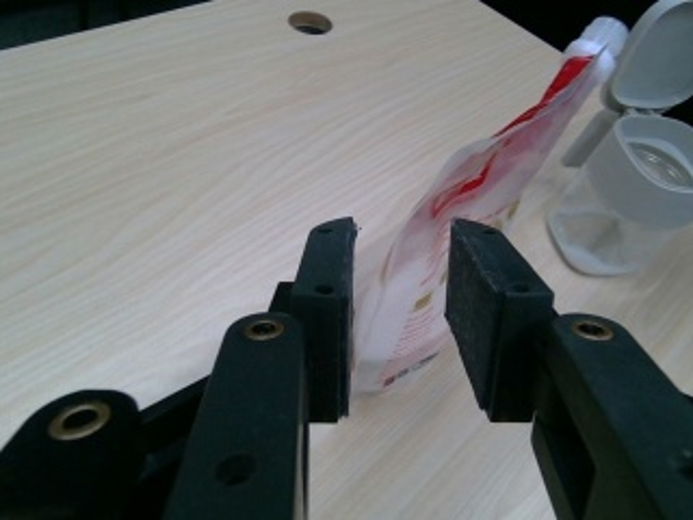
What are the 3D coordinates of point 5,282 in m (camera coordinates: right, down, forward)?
(-0.209, 0.014, 0.299)

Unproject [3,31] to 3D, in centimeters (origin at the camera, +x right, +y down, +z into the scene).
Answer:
(-100.4, -67.0, 142.7)

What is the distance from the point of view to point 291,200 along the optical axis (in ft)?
1.22

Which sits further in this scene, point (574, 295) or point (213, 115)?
point (213, 115)

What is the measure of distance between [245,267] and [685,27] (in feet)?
1.07

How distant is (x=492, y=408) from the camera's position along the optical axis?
0.09 metres

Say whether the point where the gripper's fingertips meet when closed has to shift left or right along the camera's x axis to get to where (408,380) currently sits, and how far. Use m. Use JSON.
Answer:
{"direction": "right", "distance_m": 0.022}

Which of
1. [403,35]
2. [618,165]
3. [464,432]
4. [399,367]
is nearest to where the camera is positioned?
[399,367]

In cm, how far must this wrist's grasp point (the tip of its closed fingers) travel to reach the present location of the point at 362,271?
22.9

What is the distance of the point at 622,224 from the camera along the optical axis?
1.077ft

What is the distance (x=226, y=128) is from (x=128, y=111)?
0.08 metres

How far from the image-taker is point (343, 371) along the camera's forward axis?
0.09m

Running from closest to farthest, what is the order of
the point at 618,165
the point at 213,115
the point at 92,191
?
the point at 618,165 → the point at 92,191 → the point at 213,115

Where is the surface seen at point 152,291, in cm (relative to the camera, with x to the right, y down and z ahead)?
(-12.4, 2.0, 30.9)

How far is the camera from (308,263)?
0.09 m

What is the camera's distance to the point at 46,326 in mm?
286

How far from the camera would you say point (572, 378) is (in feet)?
0.21

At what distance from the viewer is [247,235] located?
13.60 inches

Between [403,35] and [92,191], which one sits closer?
[92,191]

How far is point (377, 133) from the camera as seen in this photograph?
0.43m

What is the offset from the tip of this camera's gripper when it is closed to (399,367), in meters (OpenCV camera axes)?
(0.012, 0.055, 0.139)

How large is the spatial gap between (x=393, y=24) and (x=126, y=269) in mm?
424

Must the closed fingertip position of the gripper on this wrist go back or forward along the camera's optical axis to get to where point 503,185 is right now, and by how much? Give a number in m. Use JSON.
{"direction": "forward", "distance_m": 0.069}

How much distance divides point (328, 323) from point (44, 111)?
41.1 centimetres

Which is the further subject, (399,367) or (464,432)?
(464,432)

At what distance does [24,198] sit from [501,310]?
0.36 meters

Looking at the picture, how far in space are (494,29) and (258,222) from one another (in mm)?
437
